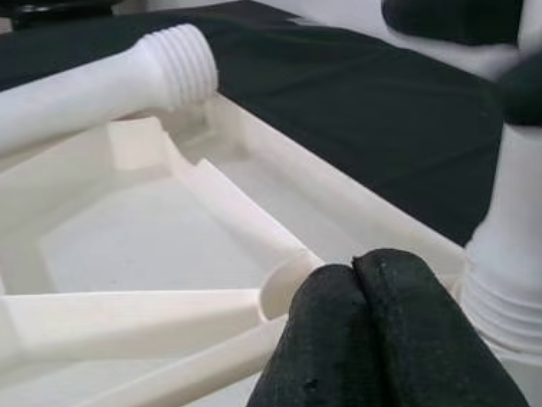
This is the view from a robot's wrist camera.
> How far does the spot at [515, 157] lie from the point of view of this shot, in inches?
6.3
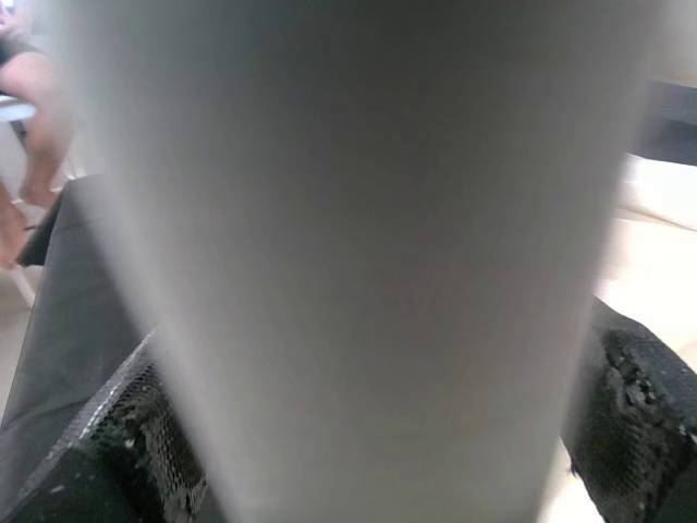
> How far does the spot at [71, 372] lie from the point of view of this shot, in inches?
10.8
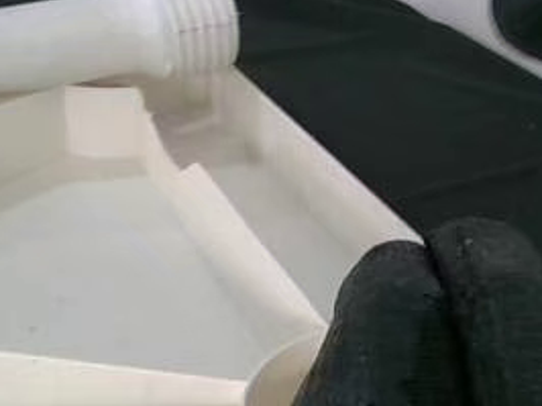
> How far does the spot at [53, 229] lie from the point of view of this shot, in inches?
12.2
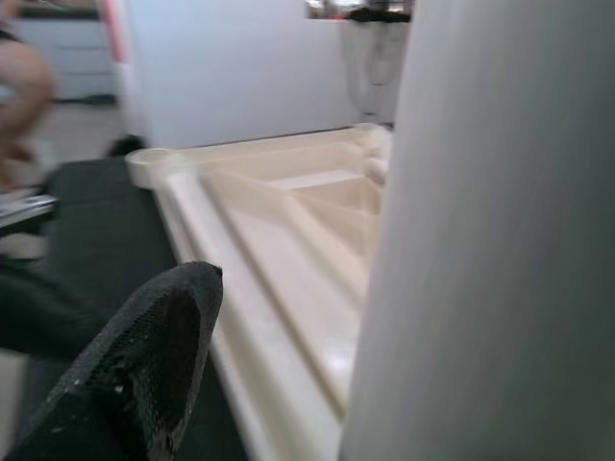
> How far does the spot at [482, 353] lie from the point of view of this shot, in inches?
2.1
